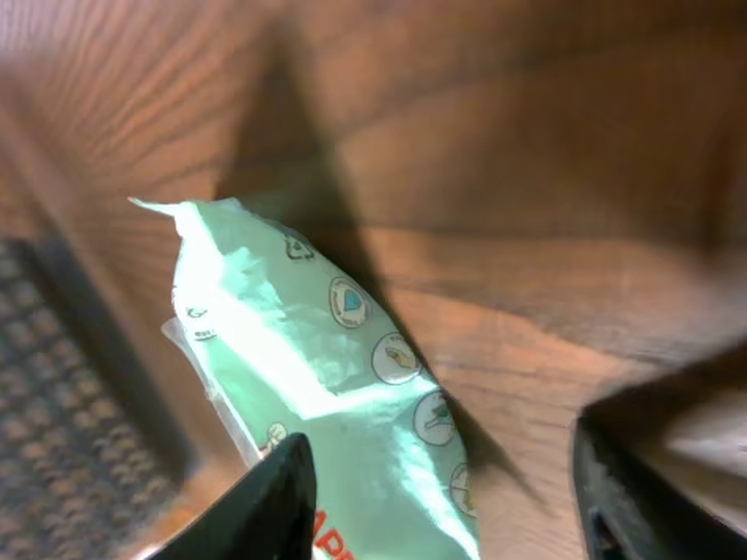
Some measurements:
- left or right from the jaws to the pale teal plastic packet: left
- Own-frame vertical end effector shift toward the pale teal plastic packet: up
